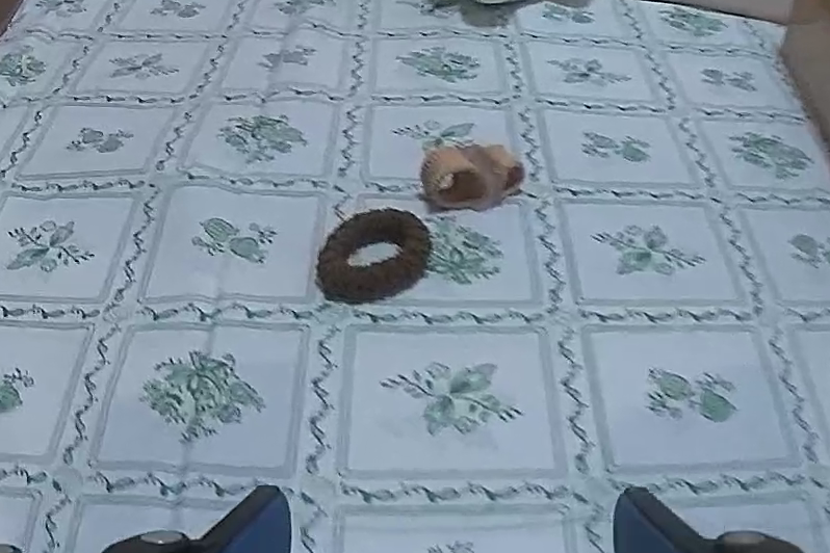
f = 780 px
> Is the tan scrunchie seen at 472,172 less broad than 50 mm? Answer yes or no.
yes
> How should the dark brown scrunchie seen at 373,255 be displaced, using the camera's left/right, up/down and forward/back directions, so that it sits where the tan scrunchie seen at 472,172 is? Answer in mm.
46 mm to the right, 41 mm up, 15 mm forward
